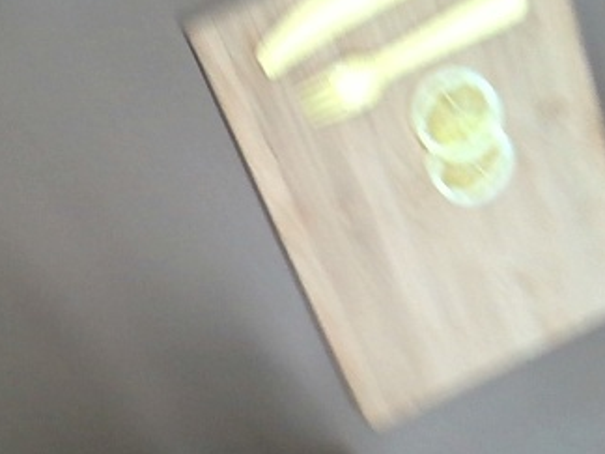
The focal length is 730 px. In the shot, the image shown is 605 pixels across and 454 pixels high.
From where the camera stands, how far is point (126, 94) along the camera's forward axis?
470 mm

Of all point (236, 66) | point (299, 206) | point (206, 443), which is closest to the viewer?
point (236, 66)

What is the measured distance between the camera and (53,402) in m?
0.51

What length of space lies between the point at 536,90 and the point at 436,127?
0.245 ft

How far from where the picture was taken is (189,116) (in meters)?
0.48

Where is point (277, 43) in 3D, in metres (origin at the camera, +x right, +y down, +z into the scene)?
(-0.017, -0.115, 0.471)

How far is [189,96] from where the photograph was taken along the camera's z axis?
18.95 inches

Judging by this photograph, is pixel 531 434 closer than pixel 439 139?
No

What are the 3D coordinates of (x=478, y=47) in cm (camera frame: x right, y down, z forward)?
(11.4, -11.7, 50.9)

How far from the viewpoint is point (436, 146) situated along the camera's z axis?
519 millimetres

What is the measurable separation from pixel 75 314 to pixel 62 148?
118 millimetres

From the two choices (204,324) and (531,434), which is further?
(531,434)

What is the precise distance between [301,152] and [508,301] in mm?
203

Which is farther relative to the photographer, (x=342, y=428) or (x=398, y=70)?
(x=342, y=428)

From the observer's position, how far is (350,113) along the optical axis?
49.8cm

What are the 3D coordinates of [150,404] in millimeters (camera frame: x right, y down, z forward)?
(-115, 134, 530)

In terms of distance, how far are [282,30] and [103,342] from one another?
24.8 cm

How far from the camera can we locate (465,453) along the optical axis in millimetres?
611

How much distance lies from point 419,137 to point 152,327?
0.753ft

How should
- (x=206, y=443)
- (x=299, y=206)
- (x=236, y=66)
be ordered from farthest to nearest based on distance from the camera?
(x=206, y=443), (x=299, y=206), (x=236, y=66)

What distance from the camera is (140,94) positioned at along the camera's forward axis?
18.62 inches

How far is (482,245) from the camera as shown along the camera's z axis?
0.55m

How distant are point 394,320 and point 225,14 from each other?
250 mm
